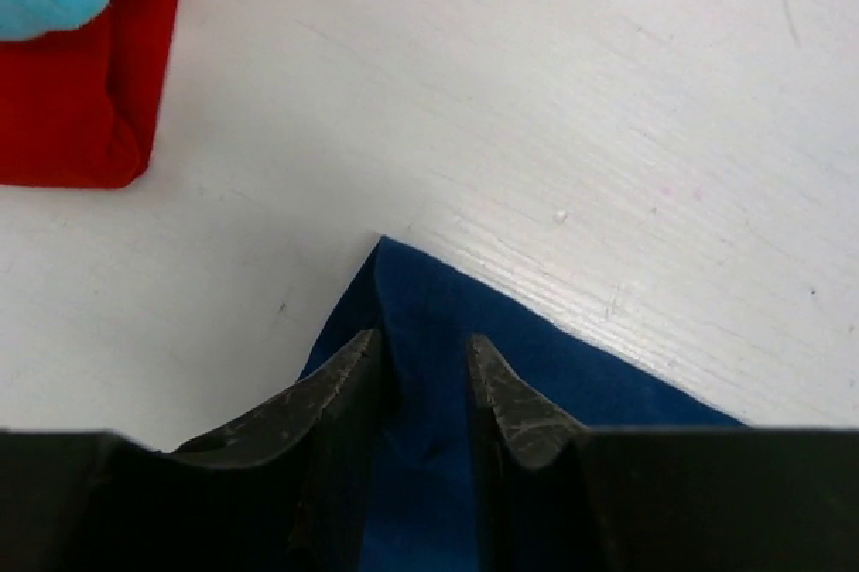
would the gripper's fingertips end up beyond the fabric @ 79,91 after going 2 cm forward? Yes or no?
no

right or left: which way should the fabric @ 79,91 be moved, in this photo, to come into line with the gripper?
right

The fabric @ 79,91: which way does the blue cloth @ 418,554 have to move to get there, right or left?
left

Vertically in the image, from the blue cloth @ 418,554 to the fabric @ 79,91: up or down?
up

